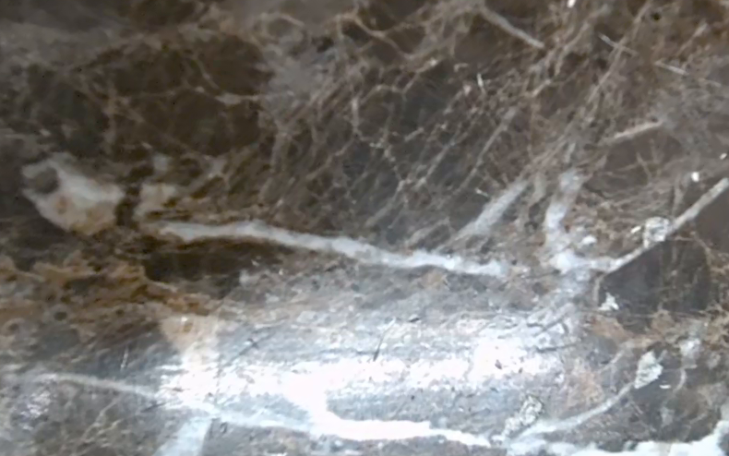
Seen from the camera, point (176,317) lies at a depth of 13 centimeters.
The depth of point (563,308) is 16 centimeters.
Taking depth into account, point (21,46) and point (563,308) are 13 centimeters apart.
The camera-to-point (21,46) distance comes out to 11 centimeters.
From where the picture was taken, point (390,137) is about 14 centimeters away.
